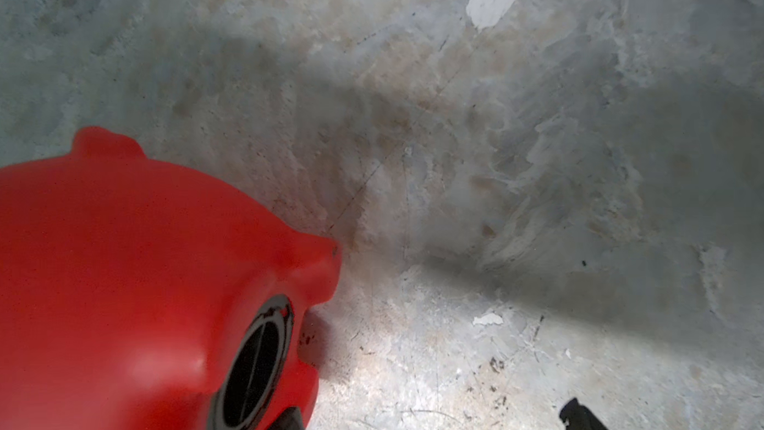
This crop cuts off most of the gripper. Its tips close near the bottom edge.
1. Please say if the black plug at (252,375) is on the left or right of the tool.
Pretty sure it's left.
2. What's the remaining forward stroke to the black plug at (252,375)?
Something like 1.5 centimeters.
